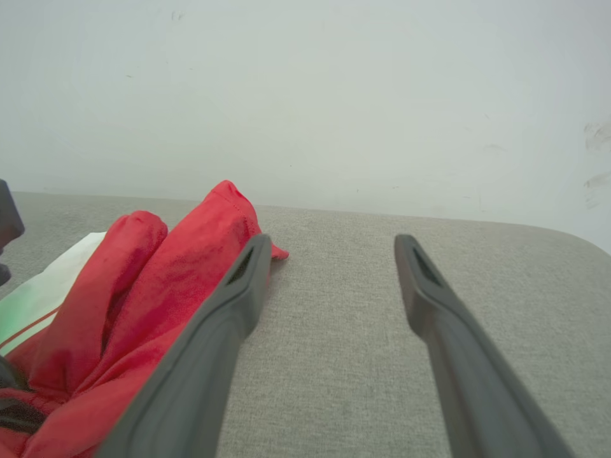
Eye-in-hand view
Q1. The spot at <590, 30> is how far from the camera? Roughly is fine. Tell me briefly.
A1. Approximately 0.42 m.

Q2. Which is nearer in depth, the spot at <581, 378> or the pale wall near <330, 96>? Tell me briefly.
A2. the spot at <581, 378>

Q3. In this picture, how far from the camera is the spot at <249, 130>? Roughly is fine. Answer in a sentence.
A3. It's about 0.58 m away.

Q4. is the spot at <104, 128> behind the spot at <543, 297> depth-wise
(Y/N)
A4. Y

